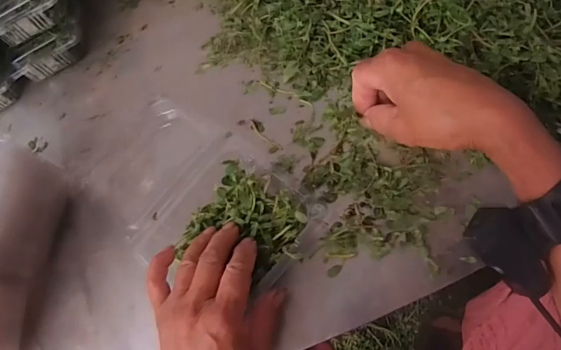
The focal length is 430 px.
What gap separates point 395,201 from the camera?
0.36m

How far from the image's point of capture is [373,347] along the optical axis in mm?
1028

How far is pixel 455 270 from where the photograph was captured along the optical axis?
1.120 feet

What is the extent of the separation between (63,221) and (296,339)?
10.91 inches

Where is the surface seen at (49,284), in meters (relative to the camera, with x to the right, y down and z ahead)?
(-0.242, 0.111, 0.395)

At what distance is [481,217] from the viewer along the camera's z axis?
0.844ft

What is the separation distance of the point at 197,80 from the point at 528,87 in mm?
340

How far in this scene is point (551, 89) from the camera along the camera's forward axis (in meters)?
0.33

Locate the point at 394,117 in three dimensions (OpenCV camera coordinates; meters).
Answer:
(0.078, -0.040, 0.289)

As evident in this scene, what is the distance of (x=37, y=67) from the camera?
19.18 inches

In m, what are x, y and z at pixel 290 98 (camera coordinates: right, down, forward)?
(0.010, -0.077, 0.431)

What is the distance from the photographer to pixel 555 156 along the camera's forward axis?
0.738 ft

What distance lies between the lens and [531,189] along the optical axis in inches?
9.46

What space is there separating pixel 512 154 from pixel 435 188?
0.421ft

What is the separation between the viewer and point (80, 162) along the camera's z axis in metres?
0.45
